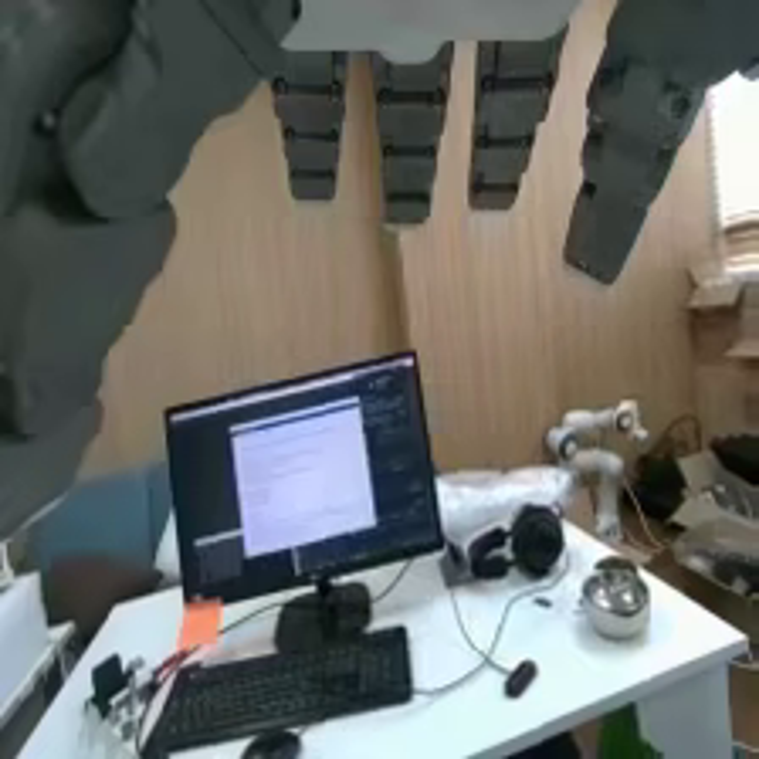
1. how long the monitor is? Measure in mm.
539
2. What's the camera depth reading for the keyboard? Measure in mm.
805
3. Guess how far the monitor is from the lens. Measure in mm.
978
